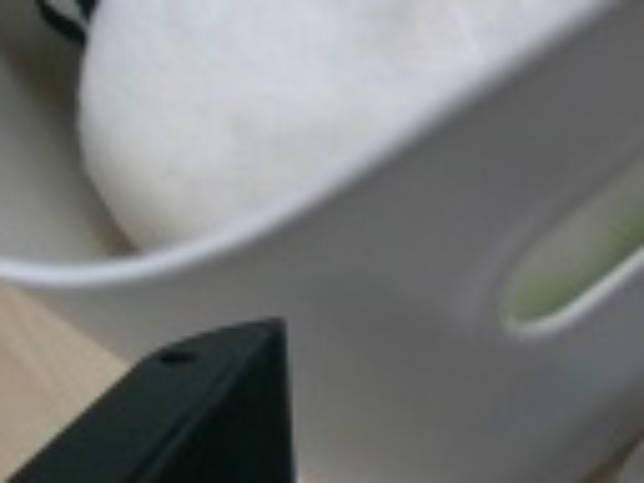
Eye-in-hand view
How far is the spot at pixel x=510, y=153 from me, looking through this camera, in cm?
12.5 cm
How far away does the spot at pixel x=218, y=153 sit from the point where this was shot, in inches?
7.1 in
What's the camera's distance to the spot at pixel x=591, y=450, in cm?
21.4 cm
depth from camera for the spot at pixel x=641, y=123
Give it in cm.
13.6 cm
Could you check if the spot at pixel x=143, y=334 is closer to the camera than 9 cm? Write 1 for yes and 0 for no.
0
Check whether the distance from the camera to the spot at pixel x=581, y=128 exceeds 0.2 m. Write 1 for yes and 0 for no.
0
